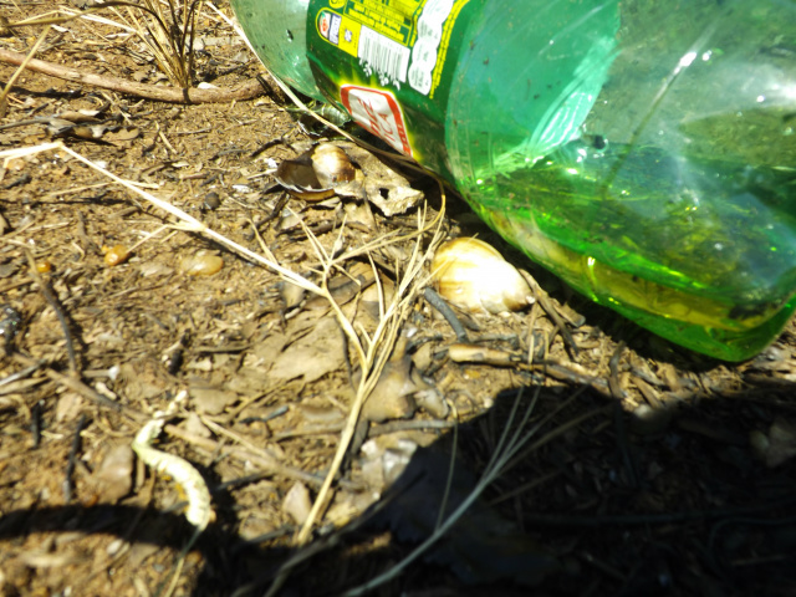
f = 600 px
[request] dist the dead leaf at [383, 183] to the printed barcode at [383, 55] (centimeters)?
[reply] 5.0
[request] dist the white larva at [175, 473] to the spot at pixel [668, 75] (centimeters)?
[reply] 19.4
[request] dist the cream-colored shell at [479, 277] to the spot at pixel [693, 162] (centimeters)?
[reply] 8.0
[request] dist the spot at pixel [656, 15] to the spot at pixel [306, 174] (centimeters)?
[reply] 13.8
